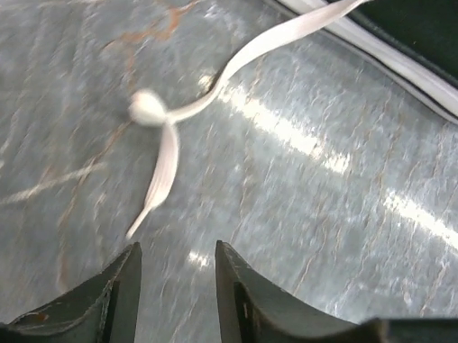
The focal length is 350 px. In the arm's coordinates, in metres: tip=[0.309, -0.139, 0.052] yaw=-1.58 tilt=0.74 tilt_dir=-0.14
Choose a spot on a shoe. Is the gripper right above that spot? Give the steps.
Shoe: at (407, 32)
Spot straight below the gripper: (170, 230)
Gap right in the picture ≈ 0.109 m
Gap up in the picture ≈ 0.096 m
Picture right, in the arm's axes = (cos(yaw), sin(yaw)) = (cos(-1.58), sin(-1.58)) = (-0.009, -1.000)
Picture up, in the arm's axes = (-sin(yaw), cos(yaw)) = (1.000, -0.009)
Move = gap right × picture right + gap up × picture up = 0.109 × (-0.009, -1.000) + 0.096 × (1.000, -0.009) = (0.095, -0.110) m
New position = tip + move = (0.309, -0.139) + (0.095, -0.110) = (0.404, -0.249) m
Distance to move = √(0.095² + (-0.110)²) = 0.145 m
Lined up (within 0.02 m)? 0.145 ≥ 0.02, so no
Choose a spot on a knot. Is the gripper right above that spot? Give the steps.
Knot: at (147, 109)
Spot straight below the gripper: (170, 230)
Gap right in the picture ≈ -0.011 m
Gap up in the picture ≈ 0.063 m
Picture right, in the arm's axes = (cos(yaw), sin(yaw)) = (cos(-1.58), sin(-1.58)) = (-0.009, -1.000)
Picture up, in the arm's axes = (-sin(yaw), cos(yaw)) = (1.000, -0.009)
Move = gap right × picture right + gap up × picture up = -0.011 × (-0.009, -1.000) + 0.063 × (1.000, -0.009) = (0.063, 0.010) m
New position = tip + move = (0.309, -0.139) + (0.063, 0.010) = (0.372, -0.129) m
Distance to move = √(0.063² + 0.010²) = 0.064 m
Lined up (within 0.02 m)? 0.064 ≥ 0.02, so no
